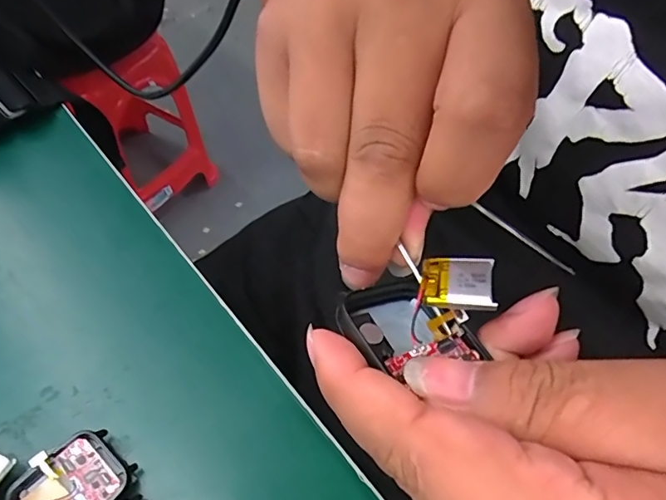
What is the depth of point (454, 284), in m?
0.149
